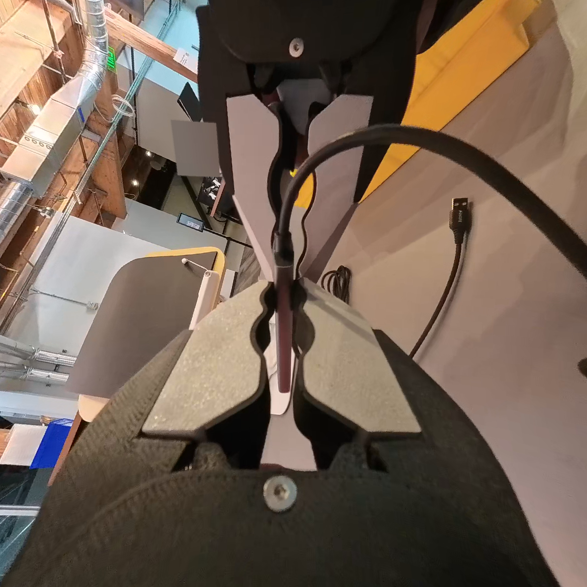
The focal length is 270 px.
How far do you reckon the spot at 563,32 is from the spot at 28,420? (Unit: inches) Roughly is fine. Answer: 187 inches.
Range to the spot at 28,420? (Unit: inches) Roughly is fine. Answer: 121 inches.
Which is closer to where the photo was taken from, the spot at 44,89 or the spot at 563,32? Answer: The spot at 563,32.
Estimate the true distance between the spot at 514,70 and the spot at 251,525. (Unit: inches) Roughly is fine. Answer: 15 inches.
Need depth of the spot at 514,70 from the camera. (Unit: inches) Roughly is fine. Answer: 10 inches.
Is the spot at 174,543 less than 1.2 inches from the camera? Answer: No.
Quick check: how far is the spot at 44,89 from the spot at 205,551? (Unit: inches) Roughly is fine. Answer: 228 inches.
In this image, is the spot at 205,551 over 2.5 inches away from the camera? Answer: No.
